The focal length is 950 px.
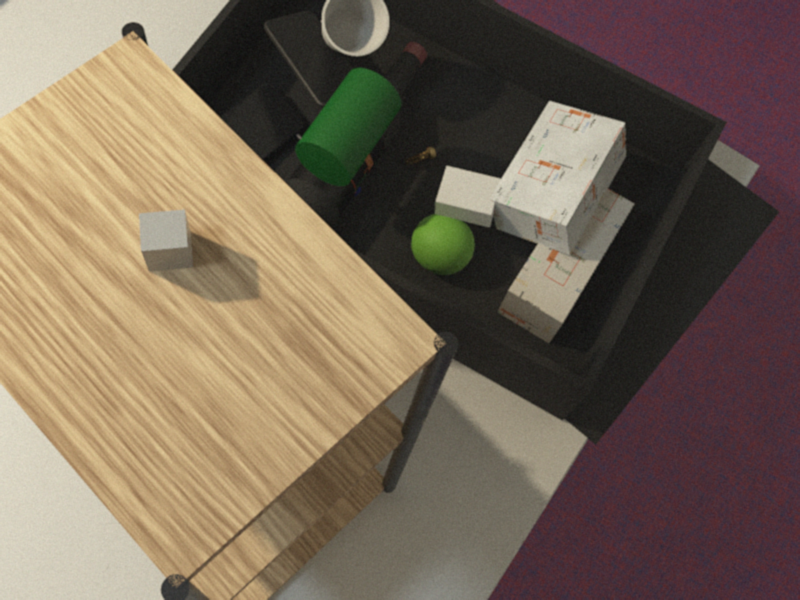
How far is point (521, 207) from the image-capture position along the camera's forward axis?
109.4 centimetres

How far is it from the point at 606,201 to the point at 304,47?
1.372ft

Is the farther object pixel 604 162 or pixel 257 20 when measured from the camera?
pixel 257 20

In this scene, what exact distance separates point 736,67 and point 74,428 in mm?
2135

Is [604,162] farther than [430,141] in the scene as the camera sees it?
No

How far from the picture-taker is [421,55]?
48.92 inches

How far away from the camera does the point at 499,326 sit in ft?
3.83

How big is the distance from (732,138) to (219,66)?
1466 millimetres

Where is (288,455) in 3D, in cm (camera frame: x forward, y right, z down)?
(59.7, -7.0, 9.7)

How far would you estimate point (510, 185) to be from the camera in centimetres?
111.3

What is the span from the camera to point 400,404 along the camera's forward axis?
1.12m

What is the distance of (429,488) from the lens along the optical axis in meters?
1.09

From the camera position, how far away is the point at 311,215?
66.0cm

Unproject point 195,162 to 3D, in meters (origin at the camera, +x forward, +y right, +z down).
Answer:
(0.668, -0.143, -0.096)

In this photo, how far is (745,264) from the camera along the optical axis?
2.14m

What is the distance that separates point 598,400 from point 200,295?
0.65m

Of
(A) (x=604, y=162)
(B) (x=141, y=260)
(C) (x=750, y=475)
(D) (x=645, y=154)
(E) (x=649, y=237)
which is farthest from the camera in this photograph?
(C) (x=750, y=475)

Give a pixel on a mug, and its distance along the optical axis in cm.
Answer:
[348,127], 104.2 cm

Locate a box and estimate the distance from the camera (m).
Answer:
(466, 196), 1.114 m
